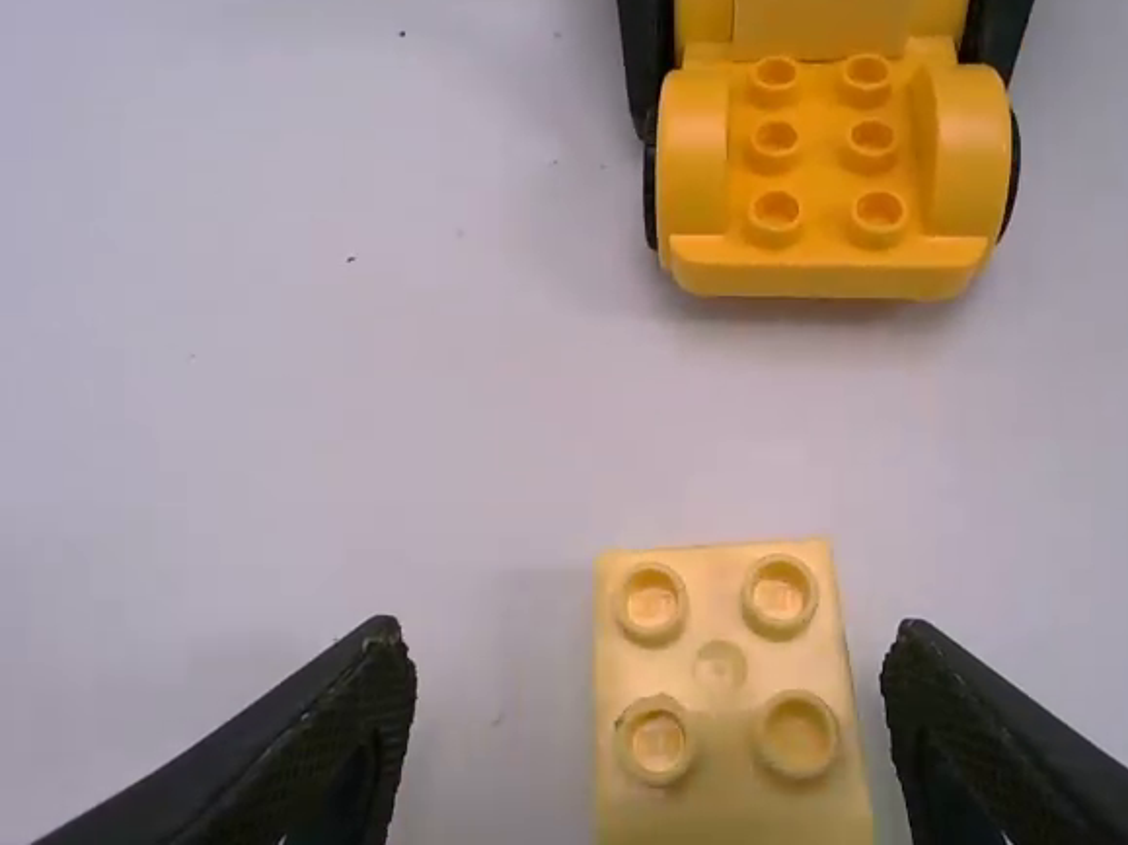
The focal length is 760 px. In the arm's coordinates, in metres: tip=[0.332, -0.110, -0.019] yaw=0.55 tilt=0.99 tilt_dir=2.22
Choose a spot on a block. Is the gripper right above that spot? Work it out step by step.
Block: pixel (725, 789)
Where the gripper would land: (644, 660)
Offset right in the picture ≈ 0.010 m
Offset up in the picture ≈ -0.014 m
Picture right, in the arm's axes = (cos(yaw), sin(yaw)) = (cos(0.55), sin(0.55)) = (0.853, 0.523)
Picture up, in the arm's axes = (-sin(yaw), cos(yaw)) = (-0.523, 0.853)
Move = offset right * picture right + offset up * picture up = 0.010 * (0.853, 0.523) + (-0.014) * (-0.523, 0.853) = (0.016, -0.007) m
Goal = tip + move = (0.332, -0.110) + (0.016, -0.007) = (0.348, -0.117) m
Distance to move = sqrt(0.016^2 + (-0.007)^2) = 0.017 m
Lined up (within 0.02 m)? 0.017 < 0.02, so yes
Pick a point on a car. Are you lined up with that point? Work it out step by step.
Car: pixel (823, 166)
Where the gripper would land: (644, 660)
Offset right in the picture ≈ 0.032 m
Offset up in the picture ≈ 0.079 m
Picture right, in the arm's axes = (cos(yaw), sin(yaw)) = (cos(0.55), sin(0.55)) = (0.853, 0.523)
Picture up, in the arm's axes = (-sin(yaw), cos(yaw)) = (-0.523, 0.853)
Move = offset right * picture right + offset up * picture up = 0.032 * (0.853, 0.523) + 0.079 * (-0.523, 0.853) = (-0.014, 0.084) m
Goal = tip + move = (0.332, -0.110) + (-0.014, 0.084) = (0.318, -0.026) m
Distance to move = sqrt((-0.014)^2 + 0.084^2) = 0.085 m
Lined up (within 0.02 m)? 0.085 >= 0.02, so no
